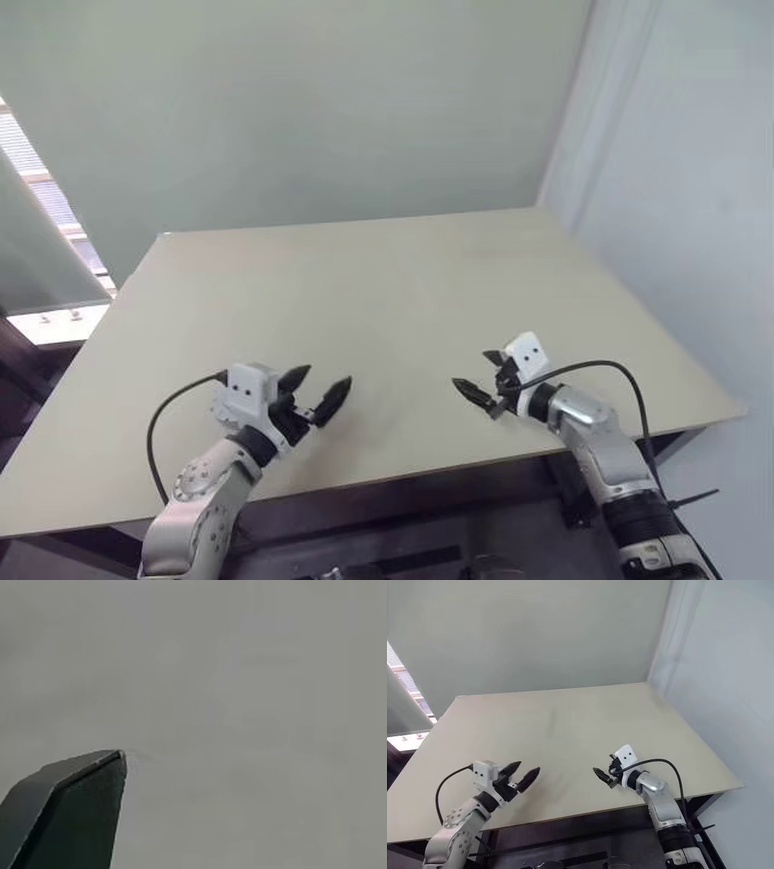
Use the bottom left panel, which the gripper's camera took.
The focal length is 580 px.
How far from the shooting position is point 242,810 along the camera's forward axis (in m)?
0.19

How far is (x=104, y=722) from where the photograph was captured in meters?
0.22

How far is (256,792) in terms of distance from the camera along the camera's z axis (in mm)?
191

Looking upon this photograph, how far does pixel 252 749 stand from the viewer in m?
0.21

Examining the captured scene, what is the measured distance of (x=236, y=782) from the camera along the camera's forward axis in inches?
7.70

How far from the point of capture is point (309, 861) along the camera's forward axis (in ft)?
0.54

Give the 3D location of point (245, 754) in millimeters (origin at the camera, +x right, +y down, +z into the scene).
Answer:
(19, 11, 204)

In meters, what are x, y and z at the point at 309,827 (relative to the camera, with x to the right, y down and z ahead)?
(0.036, 0.032, 0.177)

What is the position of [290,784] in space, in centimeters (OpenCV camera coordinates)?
(3.3, 2.0, 19.3)

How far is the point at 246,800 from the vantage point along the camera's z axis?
189 millimetres

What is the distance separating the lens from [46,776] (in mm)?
84

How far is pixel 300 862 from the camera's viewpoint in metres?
0.17
